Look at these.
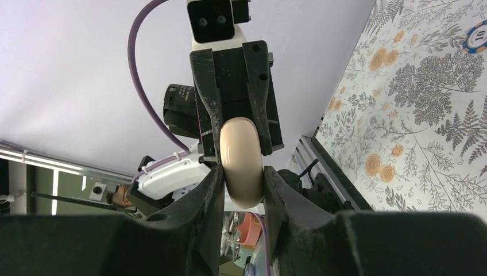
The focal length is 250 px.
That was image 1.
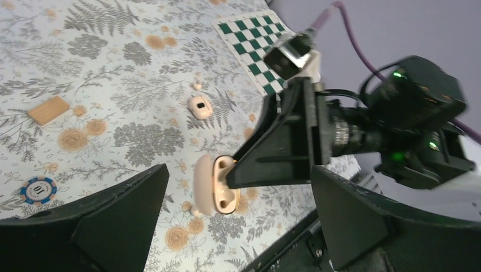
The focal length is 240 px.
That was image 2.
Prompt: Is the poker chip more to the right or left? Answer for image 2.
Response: left

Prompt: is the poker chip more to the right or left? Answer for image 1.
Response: right

